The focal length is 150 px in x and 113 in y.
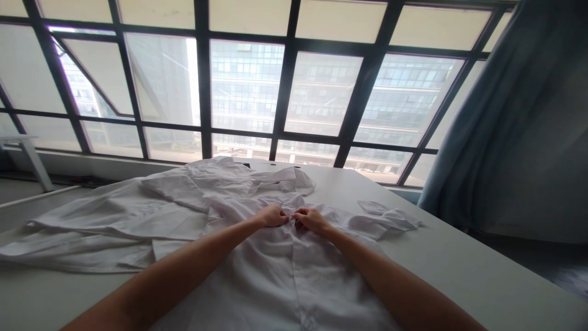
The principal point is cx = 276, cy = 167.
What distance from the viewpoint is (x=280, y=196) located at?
590 millimetres

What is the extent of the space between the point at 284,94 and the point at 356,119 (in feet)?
2.830

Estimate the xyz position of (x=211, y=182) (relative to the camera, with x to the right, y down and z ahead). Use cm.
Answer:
(-27.5, 8.6, 62.4)

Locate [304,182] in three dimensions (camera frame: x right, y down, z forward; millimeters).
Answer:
(139, 103, 739)

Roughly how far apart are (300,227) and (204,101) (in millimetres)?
1888

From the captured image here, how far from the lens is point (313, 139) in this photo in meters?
1.626

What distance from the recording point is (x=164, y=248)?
0.975 feet

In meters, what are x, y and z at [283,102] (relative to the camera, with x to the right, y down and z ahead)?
(0.074, -0.875, 1.498)

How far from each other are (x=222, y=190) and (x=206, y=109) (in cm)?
154.4

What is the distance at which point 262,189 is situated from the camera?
2.207ft

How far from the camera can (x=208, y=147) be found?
1.858 meters

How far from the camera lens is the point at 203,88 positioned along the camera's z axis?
153.6 centimetres

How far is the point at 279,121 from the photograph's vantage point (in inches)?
60.40

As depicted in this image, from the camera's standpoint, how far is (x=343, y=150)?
68.33 inches

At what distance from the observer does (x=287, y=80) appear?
1.440m
